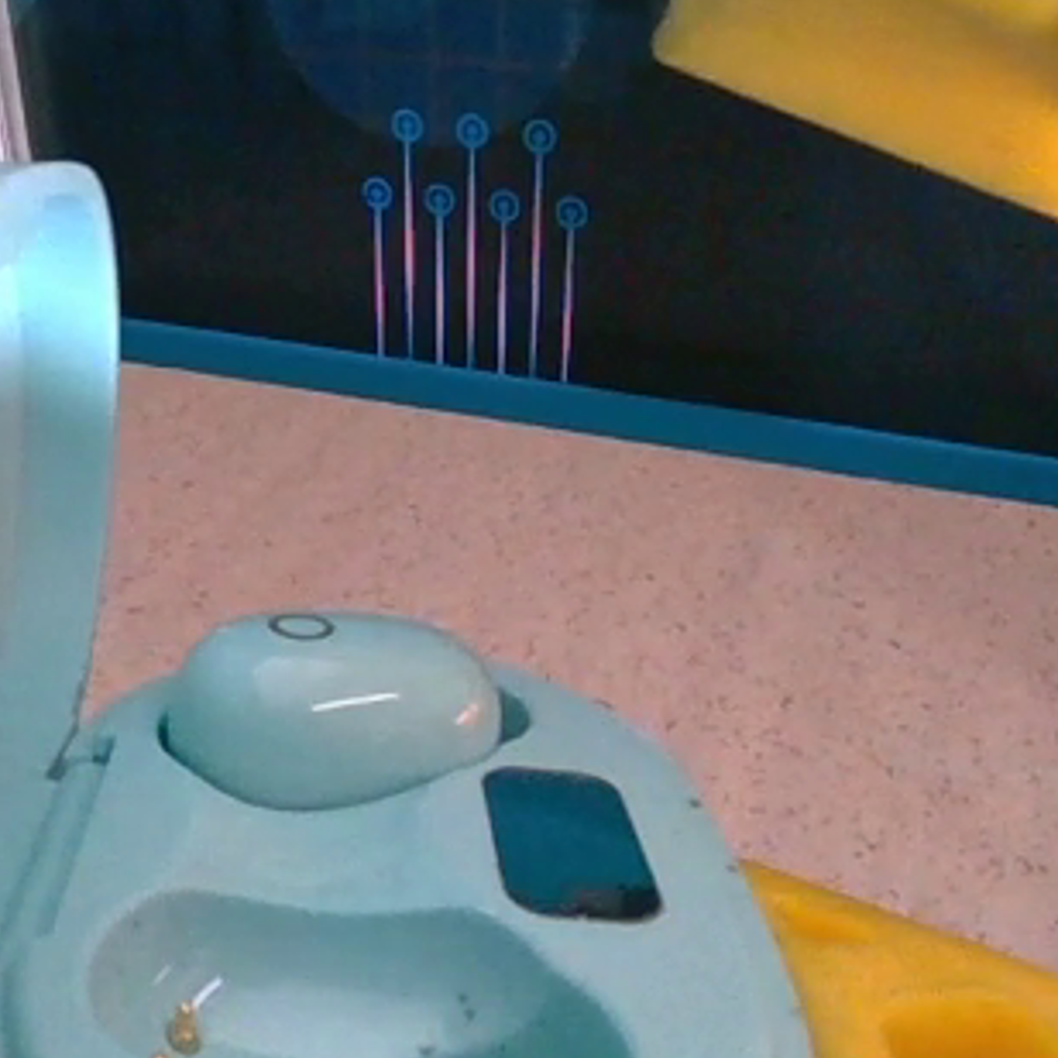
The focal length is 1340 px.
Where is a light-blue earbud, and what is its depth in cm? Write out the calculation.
Position in the image: (304, 709)
Edges: (166, 711), (499, 711)
Span in the image = 499 - 166 = 333 px
Real span ≈ 2.0 cm
Depth = focal length · real span / span in the image = 1340 · 2.0 / 333 = 8.0 cm
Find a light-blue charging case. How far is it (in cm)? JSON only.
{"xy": [286, 1042], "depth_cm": 6.1}
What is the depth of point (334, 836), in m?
0.071
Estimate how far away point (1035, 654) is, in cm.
49.5
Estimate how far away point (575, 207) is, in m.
0.686
